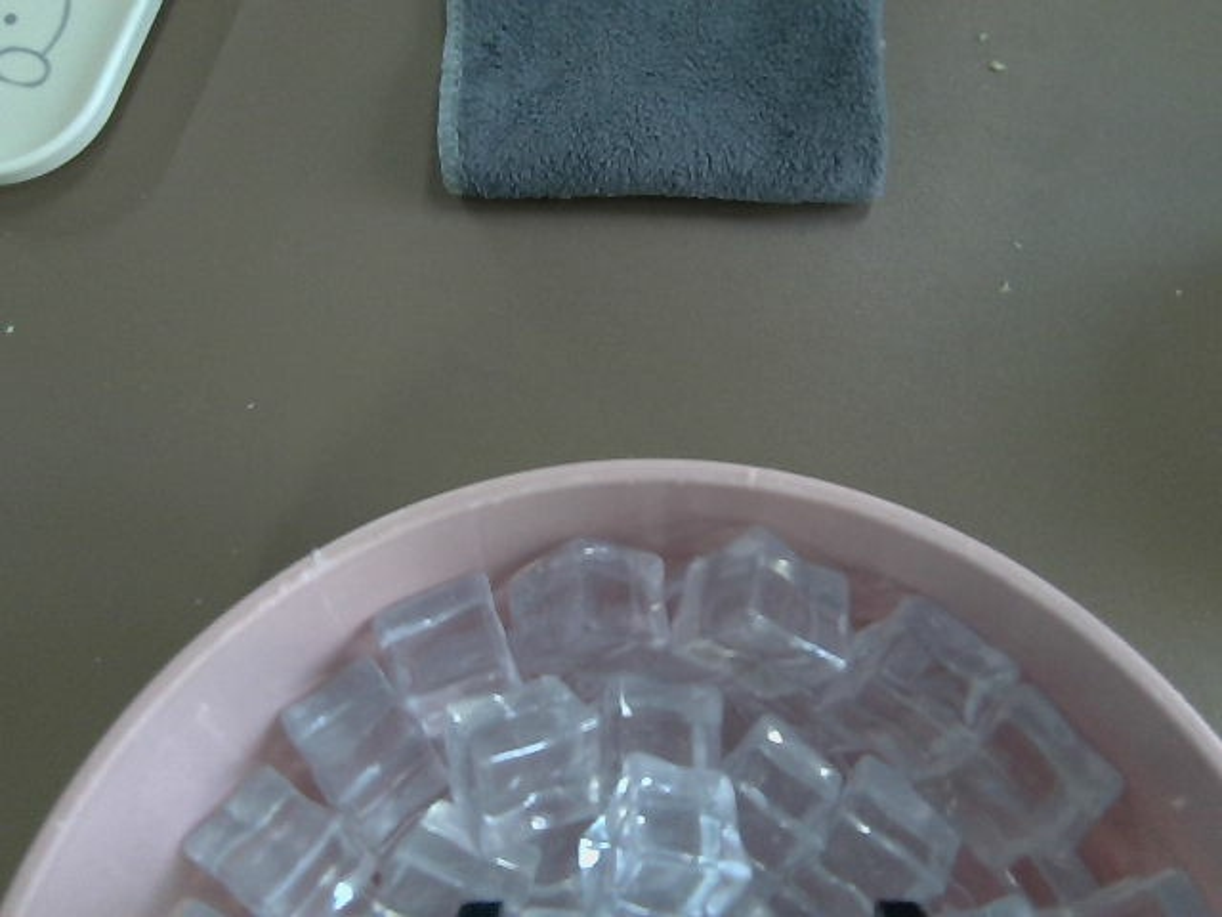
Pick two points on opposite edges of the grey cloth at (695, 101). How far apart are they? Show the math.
Actual size ≈ 12.1 cm
Edges: (442, 101), (883, 101)
Size in pixels = 883 - 442 = 441 px
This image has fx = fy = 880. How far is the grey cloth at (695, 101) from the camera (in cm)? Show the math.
Depth = focal length × actual size / size in pixels = 880 × 12.1 / 441 = 24.1 cm
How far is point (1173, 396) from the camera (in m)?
0.24
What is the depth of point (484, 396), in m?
0.24
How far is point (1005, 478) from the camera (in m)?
0.23
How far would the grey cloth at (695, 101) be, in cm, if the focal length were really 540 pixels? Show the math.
Depth = focal length × actual size / size in pixels = 540 × 12.1 / 441 = 14.8 cm
